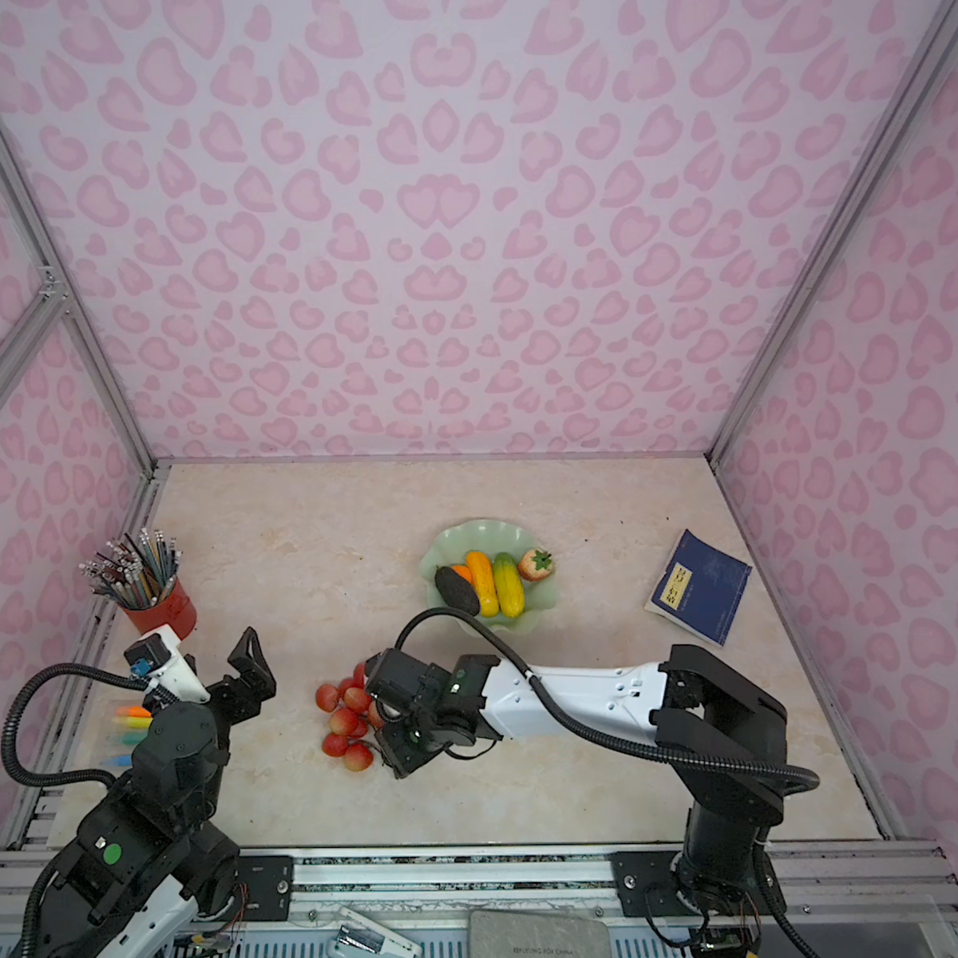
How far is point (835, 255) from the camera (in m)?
0.911
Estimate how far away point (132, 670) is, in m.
0.582
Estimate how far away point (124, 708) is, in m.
0.899
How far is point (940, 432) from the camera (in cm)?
77.3
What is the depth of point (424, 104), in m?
0.799
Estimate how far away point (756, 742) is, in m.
0.477
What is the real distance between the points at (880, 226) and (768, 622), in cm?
61.3
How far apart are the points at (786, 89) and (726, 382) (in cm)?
48.3
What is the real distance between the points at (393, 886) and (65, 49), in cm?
113.1
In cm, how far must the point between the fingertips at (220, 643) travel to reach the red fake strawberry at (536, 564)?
50.4
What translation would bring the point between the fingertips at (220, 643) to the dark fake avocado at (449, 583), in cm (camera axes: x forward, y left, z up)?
23.4, -29.9, 4.6
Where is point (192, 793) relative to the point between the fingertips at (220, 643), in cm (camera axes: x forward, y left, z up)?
-18.5, -3.0, -9.6
